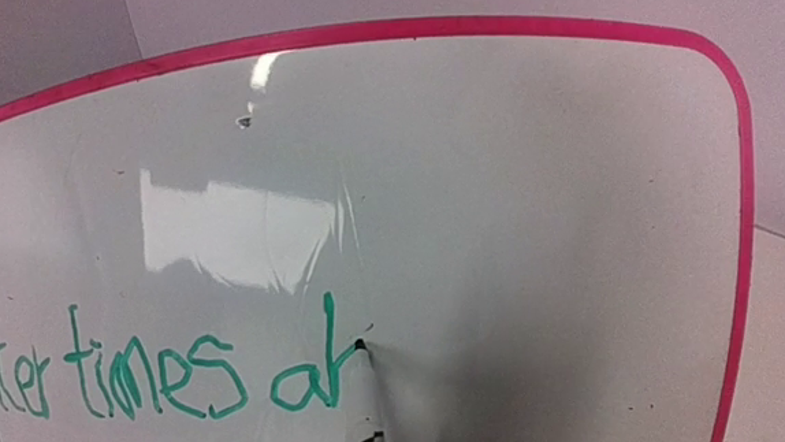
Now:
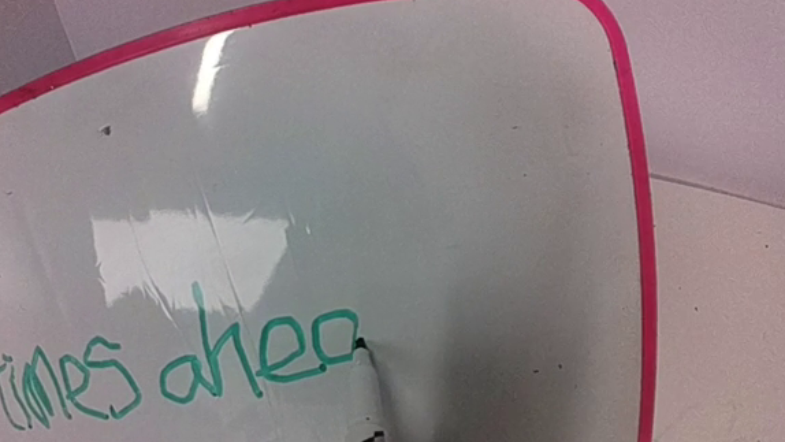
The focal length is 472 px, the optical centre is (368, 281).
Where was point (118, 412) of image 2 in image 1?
[217, 412]
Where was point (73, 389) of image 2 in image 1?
[169, 384]
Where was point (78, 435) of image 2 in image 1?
[167, 429]
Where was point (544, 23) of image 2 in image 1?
[681, 80]
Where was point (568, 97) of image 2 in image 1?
[692, 153]
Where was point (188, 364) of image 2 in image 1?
[306, 370]
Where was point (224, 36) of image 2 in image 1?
[384, 43]
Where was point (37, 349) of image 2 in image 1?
[133, 339]
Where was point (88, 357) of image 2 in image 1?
[193, 354]
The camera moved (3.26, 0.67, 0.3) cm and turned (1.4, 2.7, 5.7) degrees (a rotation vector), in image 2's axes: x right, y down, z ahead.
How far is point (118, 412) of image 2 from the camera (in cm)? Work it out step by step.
In image 1: (217, 412)
Lens distortion: too large to triangulate
Estimated depth ~ 13.8 cm
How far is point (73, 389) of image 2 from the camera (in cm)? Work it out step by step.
In image 1: (169, 384)
Lens distortion: too large to triangulate
Estimated depth ~ 13.6 cm
